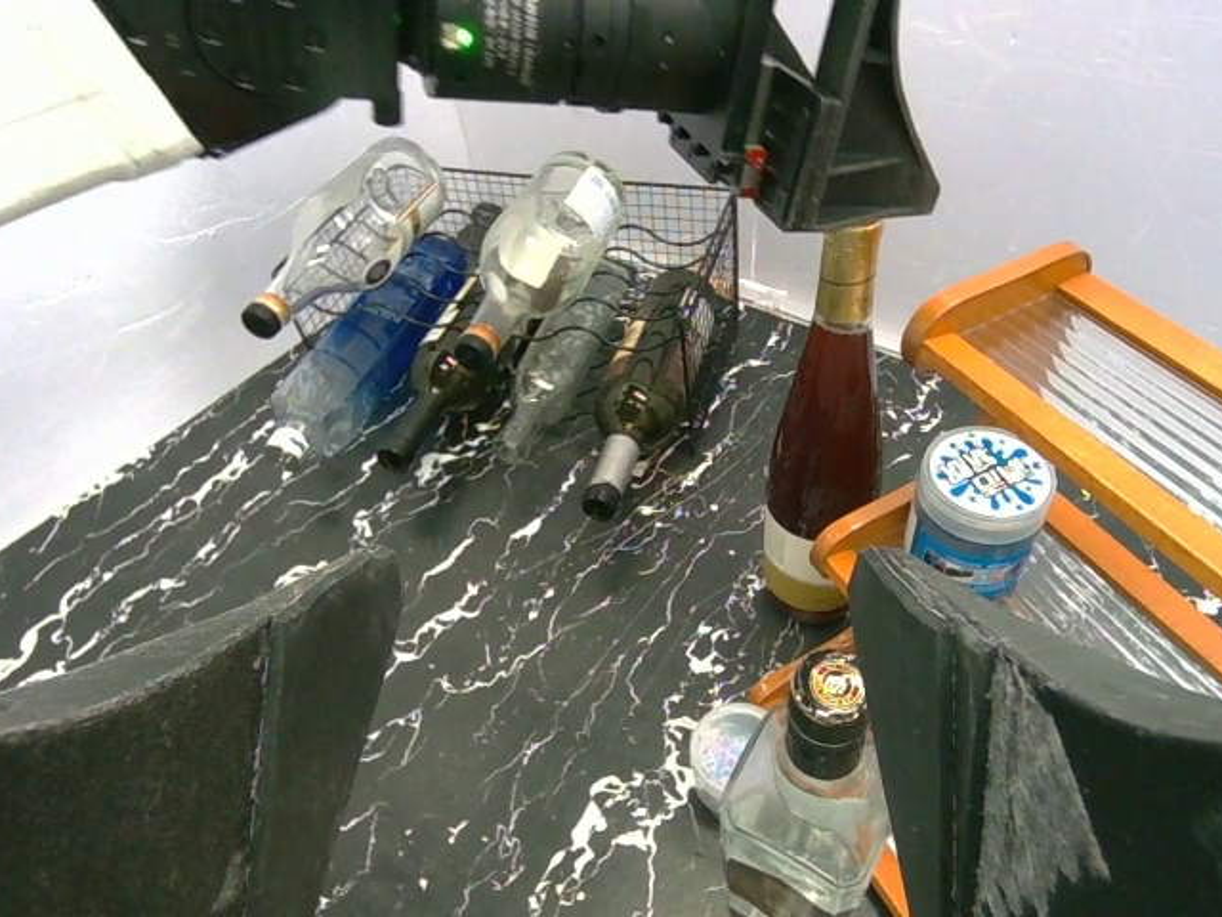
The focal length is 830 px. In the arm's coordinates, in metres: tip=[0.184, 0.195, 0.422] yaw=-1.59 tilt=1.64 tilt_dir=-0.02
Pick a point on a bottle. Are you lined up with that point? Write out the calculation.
Bottle: pixel (827, 434)
Spot straight below the gripper: below the picture
Gap right in the picture ≈ 0.086 m
Gap up in the picture ≈ 0.259 m
Picture right, in the arm's axes = (cos(yaw), sin(yaw)) = (cos(-1.59), sin(-1.59)) = (-0.019, -1.000)
Picture up, in the arm's axes = (-sin(yaw), cos(yaw)) = (1.000, -0.019)
Move = gap right × picture right + gap up × picture up = 0.086 × (-0.019, -1.000) + 0.259 × (1.000, -0.019) = (0.257, -0.091) m
New position = tip + move = (0.184, 0.195) + (0.257, -0.091) = (0.441, 0.104) m
Distance to move = √(0.257² + (-0.091)²) = 0.273 m
Lined up (within 0.02 m)? 0.273 ≥ 0.02, so no
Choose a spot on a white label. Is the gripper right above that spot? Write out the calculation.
White label: pixel (789, 549)
Spot straight below the gripper: below the picture
Gap right in the picture ≈ 0.066 m
Gap up in the picture ≈ 0.254 m
Picture right, in the arm's axes = (cos(yaw), sin(yaw)) = (cos(-1.59), sin(-1.59)) = (-0.019, -1.000)
Picture up, in the arm's axes = (-sin(yaw), cos(yaw)) = (1.000, -0.019)
Move = gap right × picture right + gap up × picture up = 0.066 × (-0.019, -1.000) + 0.254 × (1.000, -0.019) = (0.253, -0.071) m
New position = tip + move = (0.184, 0.195) + (0.253, -0.071) = (0.437, 0.124) m
Distance to move = √(0.253² + (-0.071)²) = 0.263 m
Lined up (within 0.02 m)? 0.263 ≥ 0.02, so no
